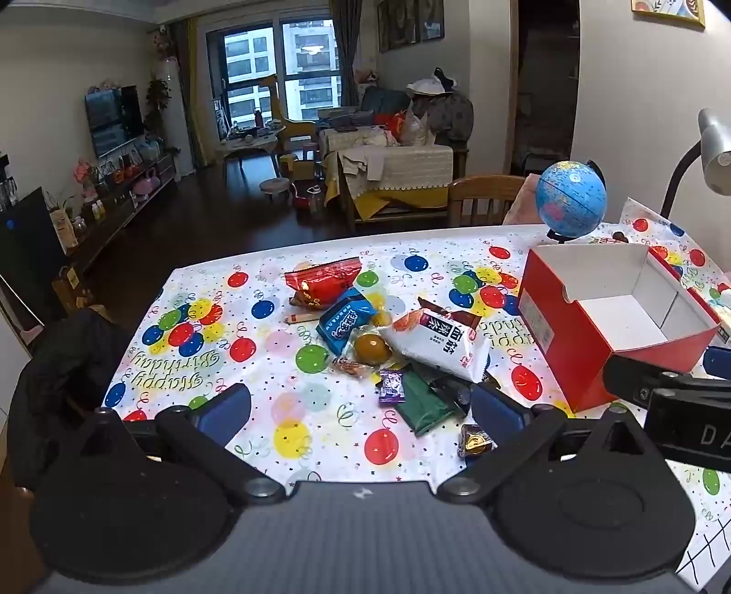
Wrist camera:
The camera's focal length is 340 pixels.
The longest side of the blue packet at pixel [351, 312] is approximately 7.8 cm.
When the red packet at pixel [318, 285] and the green snack packet at pixel [422, 411] are compared by distance to the camera, the closer is the green snack packet.
The image puts the blue packet at pixel [351, 312] at a depth of 43.3 cm.
